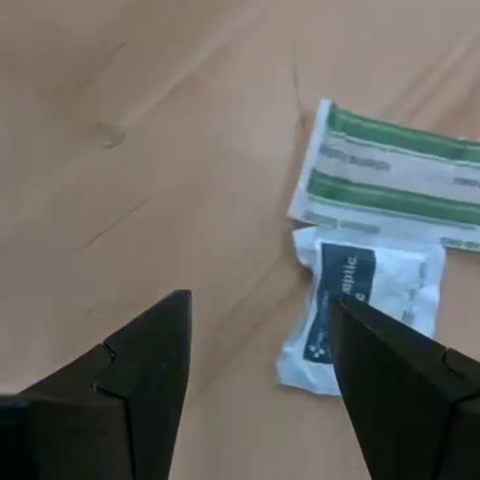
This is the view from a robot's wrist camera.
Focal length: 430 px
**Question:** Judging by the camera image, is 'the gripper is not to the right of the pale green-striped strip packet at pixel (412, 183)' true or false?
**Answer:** true

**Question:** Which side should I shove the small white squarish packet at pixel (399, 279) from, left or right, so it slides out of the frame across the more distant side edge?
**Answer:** right

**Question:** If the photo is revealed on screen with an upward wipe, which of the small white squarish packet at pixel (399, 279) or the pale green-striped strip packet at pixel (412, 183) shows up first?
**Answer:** the small white squarish packet

